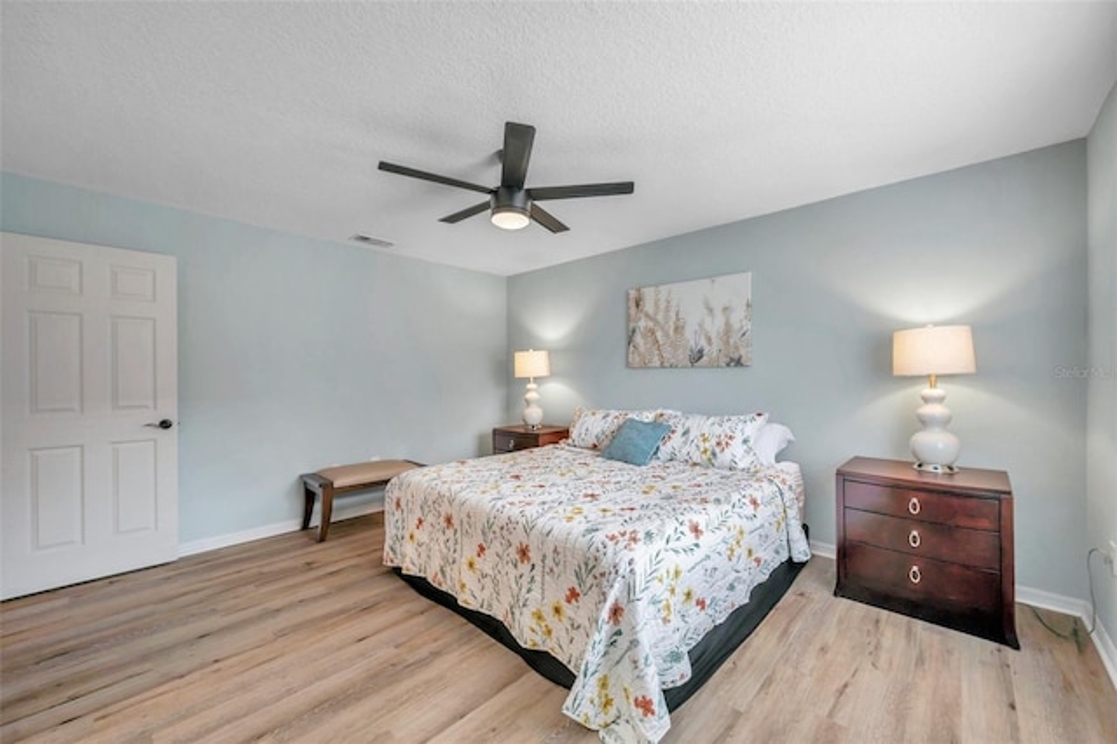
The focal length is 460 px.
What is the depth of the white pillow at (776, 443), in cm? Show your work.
Opposite edges: (788, 427), (757, 463)
Actual span ≈ 31.6 cm
Apparent span = √((788 − 757)² + (463 − 427)²) = 48 px
Distance = focal length × actual span ÷ apparent span = 460 × 31.6 ÷ 48 = 302.8 cm
